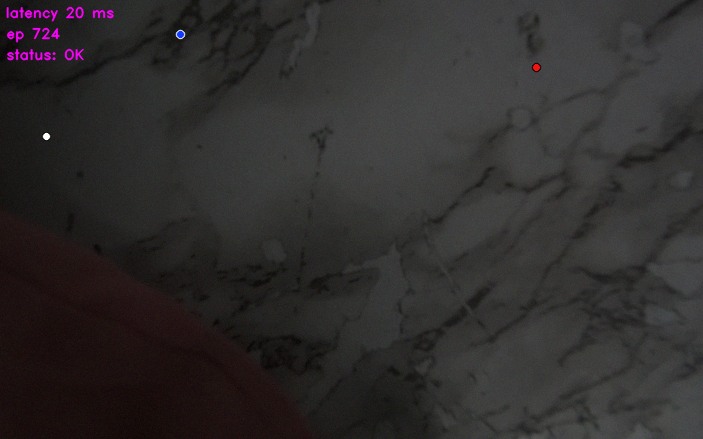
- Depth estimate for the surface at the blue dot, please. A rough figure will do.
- 96mm.
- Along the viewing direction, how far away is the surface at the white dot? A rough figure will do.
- 96mm.
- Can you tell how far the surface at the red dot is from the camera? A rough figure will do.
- 97mm.
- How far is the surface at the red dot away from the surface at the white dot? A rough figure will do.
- 107mm.
